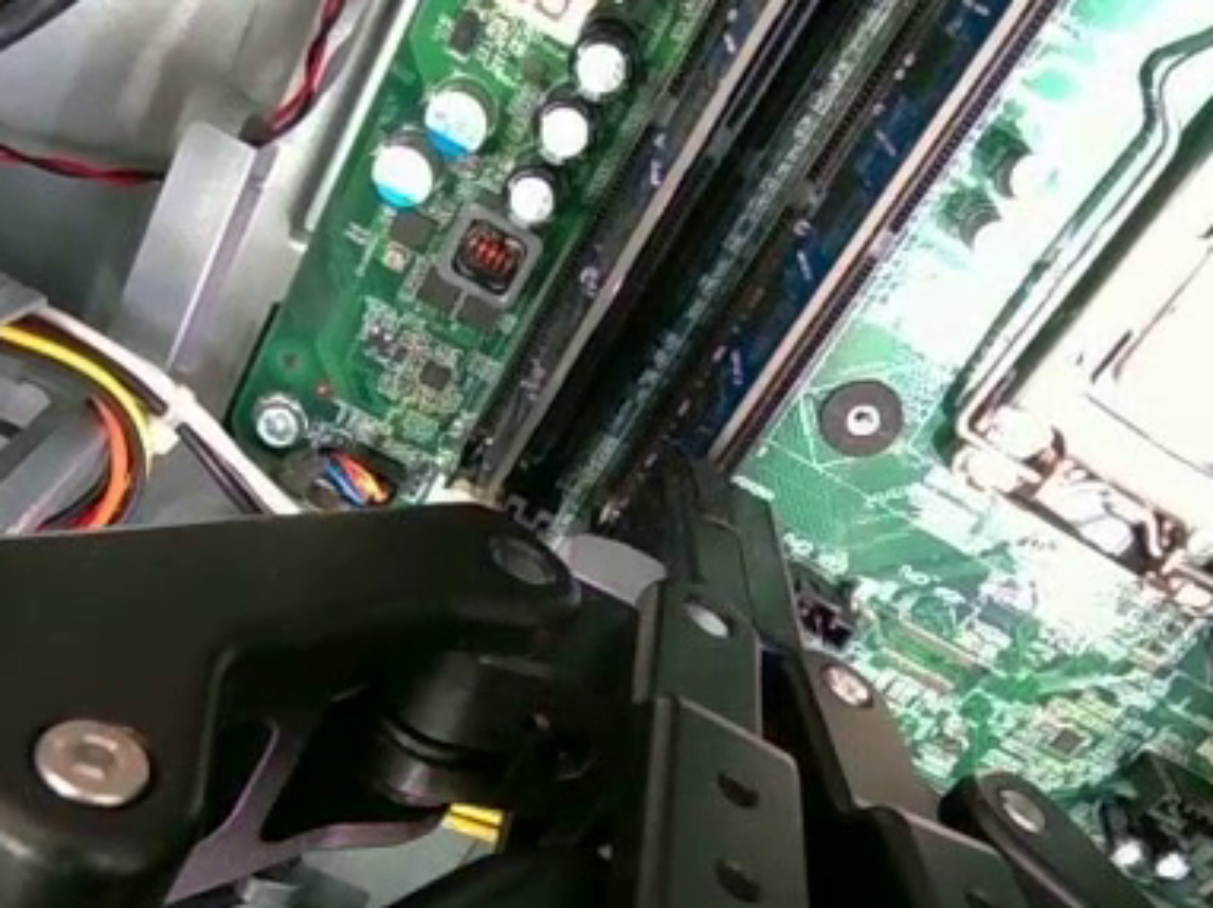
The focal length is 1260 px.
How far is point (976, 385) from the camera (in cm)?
18.0
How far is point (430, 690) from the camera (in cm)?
10.6
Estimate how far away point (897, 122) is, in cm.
15.6
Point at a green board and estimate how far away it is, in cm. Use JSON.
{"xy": [392, 369], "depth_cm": 18.3}
